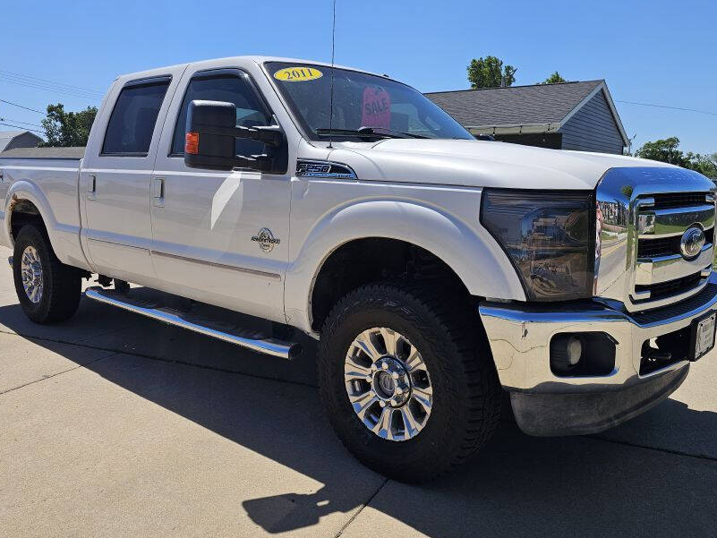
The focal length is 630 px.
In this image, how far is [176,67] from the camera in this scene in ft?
13.9

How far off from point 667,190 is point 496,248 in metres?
0.82

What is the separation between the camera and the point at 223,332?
3620mm

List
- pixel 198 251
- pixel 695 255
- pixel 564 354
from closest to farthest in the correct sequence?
pixel 564 354
pixel 695 255
pixel 198 251

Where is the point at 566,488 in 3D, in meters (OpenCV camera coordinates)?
(0.95, 1.00, 2.90)

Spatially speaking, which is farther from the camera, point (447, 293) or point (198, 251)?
point (198, 251)

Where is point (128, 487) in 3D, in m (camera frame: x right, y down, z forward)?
(-1.02, 0.96, 2.82)

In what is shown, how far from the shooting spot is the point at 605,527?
8.42 ft

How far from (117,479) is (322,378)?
40.6 inches

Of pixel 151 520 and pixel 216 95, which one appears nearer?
pixel 151 520

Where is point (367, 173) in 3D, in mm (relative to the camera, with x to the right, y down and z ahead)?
(41, -441, 2898)

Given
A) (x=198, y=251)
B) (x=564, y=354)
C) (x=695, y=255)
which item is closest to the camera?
(x=564, y=354)

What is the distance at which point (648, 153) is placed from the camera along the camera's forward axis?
5176 centimetres

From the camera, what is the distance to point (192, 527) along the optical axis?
8.27ft

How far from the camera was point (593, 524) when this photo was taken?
2597 millimetres

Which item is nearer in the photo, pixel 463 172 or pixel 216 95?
pixel 463 172

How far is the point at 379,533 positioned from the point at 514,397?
761mm

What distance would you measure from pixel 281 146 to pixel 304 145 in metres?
0.14

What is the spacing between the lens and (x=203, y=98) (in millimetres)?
3990

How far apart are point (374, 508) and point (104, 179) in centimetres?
303

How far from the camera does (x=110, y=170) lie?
442cm

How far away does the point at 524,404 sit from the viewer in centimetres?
254

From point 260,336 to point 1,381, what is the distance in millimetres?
1898
